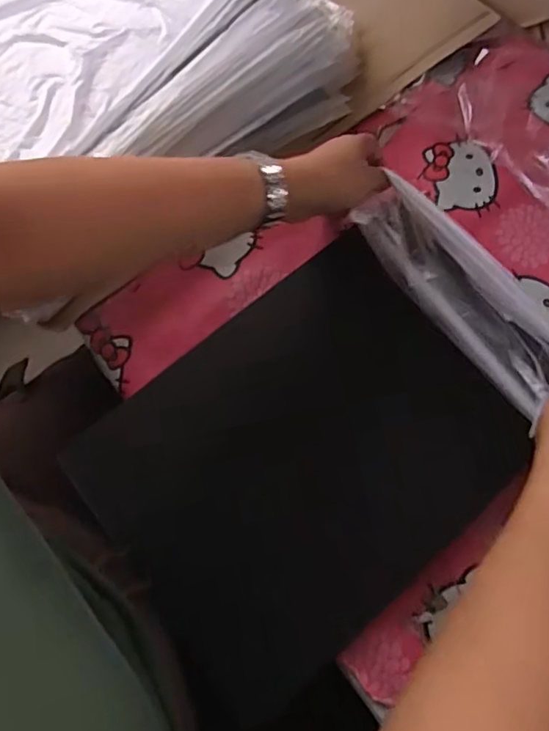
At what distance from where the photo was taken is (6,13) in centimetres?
56.2

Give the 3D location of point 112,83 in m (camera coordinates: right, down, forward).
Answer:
(-0.152, -0.267, 0.522)

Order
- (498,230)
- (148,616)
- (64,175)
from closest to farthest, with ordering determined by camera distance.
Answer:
1. (64,175)
2. (148,616)
3. (498,230)

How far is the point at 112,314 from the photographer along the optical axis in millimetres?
534

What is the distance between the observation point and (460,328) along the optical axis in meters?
0.461

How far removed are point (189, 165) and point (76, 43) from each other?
270 mm

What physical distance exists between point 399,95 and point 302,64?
0.110 m

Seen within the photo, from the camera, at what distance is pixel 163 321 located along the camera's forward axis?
20.80 inches

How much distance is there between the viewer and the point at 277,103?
54.6 cm

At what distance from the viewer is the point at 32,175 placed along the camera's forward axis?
34.3cm

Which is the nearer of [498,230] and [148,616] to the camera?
[148,616]

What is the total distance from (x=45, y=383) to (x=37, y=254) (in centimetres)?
25.5

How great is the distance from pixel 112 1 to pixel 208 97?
16.6cm

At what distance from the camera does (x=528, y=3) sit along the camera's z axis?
551mm

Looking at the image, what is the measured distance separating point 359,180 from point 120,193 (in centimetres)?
21.1

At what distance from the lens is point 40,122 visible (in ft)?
1.707

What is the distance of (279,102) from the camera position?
54.6cm

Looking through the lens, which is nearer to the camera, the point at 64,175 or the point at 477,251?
the point at 64,175

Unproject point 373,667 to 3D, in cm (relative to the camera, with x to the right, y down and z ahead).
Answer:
(7.3, 21.4, 43.7)

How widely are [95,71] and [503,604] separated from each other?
546 mm

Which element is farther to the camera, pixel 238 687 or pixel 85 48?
pixel 85 48

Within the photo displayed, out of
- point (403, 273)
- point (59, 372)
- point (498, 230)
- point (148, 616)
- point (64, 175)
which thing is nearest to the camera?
point (64, 175)

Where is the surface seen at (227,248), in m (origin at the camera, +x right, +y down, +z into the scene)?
(-0.043, -0.112, 0.535)
